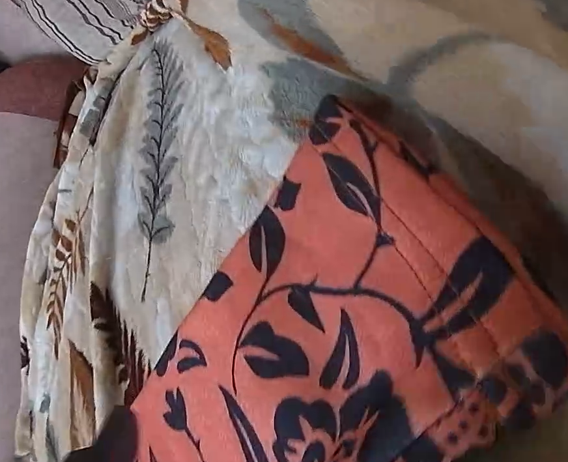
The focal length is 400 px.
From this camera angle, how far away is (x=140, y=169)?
0.278 meters

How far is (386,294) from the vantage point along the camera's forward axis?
0.083 meters

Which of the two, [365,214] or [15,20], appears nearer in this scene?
[365,214]

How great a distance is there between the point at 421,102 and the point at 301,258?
0.195ft

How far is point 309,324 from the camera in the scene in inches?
3.89

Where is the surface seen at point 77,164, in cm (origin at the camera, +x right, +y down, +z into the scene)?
(-24.2, -8.8, 42.9)

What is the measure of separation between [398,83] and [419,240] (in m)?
0.064

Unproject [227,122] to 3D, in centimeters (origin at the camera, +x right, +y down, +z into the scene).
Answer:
(-2.8, -5.6, 19.9)

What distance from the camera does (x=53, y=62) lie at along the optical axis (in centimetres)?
48.6

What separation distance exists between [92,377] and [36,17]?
497 mm

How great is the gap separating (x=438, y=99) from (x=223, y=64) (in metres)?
0.146

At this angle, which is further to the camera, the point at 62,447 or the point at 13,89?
the point at 13,89

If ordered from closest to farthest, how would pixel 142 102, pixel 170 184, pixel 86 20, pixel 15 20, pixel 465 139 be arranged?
1. pixel 465 139
2. pixel 170 184
3. pixel 142 102
4. pixel 86 20
5. pixel 15 20

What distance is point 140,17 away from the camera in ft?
1.201

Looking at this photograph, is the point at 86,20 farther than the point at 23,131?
No

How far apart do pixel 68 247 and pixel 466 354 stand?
424 mm

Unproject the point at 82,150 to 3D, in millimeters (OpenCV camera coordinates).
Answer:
(-236, -106, 431)

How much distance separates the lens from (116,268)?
0.878ft

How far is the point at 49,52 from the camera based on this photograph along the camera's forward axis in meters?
0.500

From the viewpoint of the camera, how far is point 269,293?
0.113m

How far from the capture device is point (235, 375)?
4.57 inches

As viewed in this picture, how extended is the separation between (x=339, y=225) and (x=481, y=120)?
4.9cm

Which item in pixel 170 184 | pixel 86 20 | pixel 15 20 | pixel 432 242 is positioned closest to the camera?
pixel 432 242
